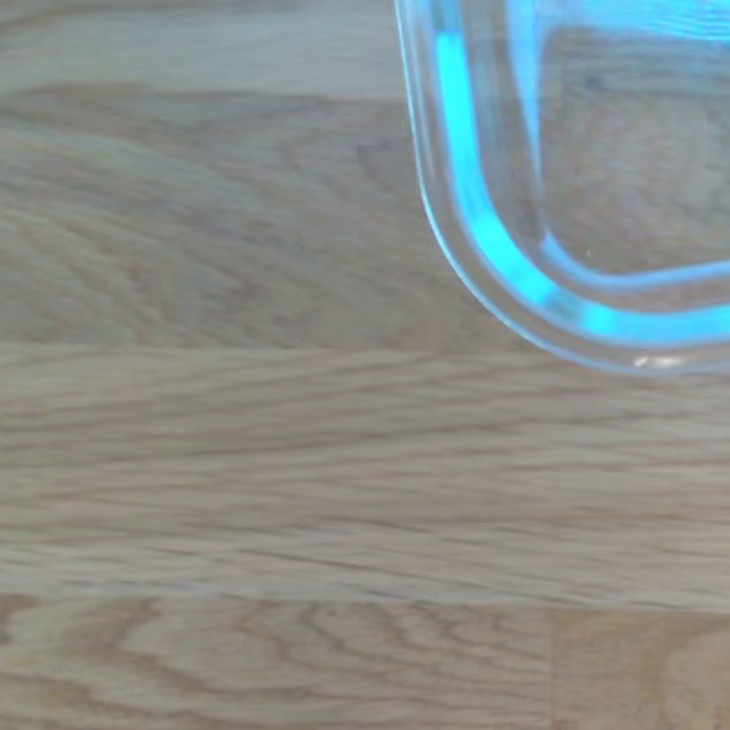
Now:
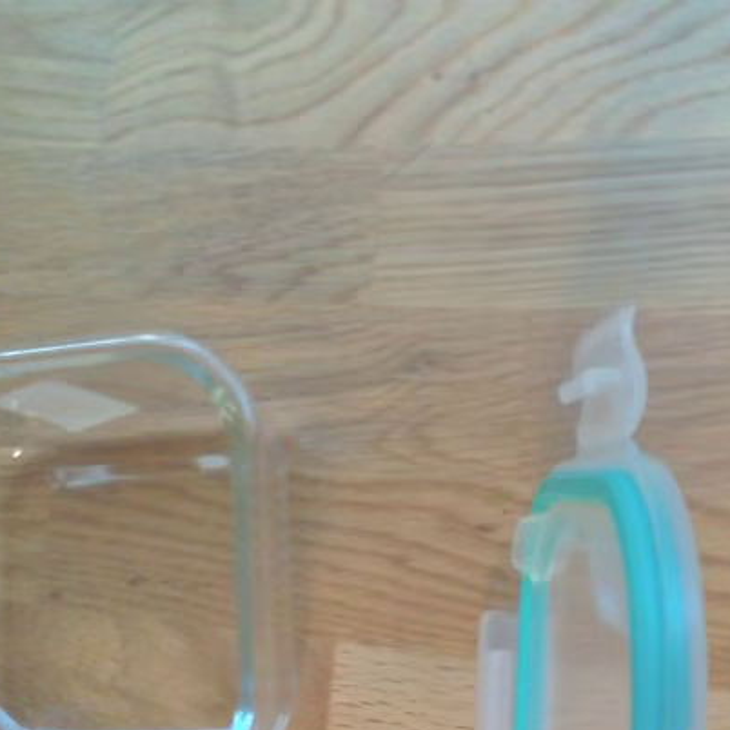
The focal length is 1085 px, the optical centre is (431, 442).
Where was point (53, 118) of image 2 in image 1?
out of view
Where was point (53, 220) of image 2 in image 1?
out of view
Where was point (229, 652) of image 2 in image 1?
out of view
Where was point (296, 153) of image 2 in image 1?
out of view
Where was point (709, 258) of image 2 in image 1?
out of view
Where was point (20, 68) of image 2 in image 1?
out of view
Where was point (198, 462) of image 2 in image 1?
out of view
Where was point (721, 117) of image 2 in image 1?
out of view
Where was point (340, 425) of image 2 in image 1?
out of view
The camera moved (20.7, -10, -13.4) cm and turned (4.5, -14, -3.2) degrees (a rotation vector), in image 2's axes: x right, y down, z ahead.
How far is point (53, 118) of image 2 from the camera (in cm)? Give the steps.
In image 1: out of view, so can't triangulate
Estimated depth: about 37.0 cm
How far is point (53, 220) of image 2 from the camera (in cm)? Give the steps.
In image 1: out of view, so can't triangulate
Estimated depth: about 36.4 cm
